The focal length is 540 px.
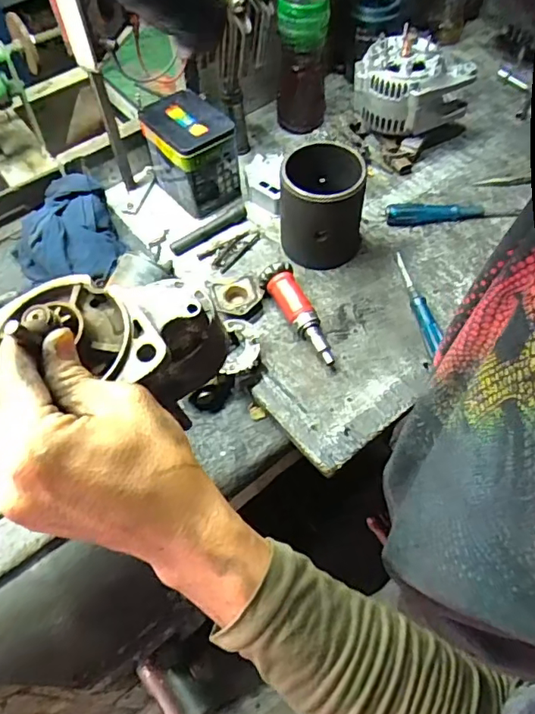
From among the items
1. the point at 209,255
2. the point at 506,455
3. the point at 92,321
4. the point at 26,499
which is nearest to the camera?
the point at 26,499

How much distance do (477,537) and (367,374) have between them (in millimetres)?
350

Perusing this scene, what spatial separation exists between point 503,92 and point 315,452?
0.802 meters

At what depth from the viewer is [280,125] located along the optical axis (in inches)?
37.57

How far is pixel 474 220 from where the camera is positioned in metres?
0.813

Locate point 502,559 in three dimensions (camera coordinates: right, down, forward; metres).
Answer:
(0.138, 0.119, 0.316)

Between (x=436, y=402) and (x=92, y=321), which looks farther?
(x=436, y=402)

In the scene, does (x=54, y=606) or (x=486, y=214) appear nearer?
(x=54, y=606)

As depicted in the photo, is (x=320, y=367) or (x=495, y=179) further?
(x=495, y=179)

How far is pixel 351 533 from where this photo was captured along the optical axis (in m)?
1.459

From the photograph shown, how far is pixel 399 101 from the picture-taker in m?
0.812

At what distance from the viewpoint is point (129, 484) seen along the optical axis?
0.806 feet

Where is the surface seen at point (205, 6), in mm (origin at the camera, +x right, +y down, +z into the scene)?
(-37, -207, 318)

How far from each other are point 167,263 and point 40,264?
8.03 inches

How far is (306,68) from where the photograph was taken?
846 millimetres

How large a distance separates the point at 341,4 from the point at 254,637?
97.6 cm

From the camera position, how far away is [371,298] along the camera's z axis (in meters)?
0.746

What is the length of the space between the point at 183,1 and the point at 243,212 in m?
0.532

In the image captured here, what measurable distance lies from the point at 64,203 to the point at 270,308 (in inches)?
13.87

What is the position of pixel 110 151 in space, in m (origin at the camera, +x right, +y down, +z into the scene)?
(-0.246, -0.321, 0.843)

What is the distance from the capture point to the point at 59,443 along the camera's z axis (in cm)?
23.6

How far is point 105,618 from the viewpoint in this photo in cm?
36.8

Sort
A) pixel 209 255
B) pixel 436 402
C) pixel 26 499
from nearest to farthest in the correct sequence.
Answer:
1. pixel 26 499
2. pixel 436 402
3. pixel 209 255
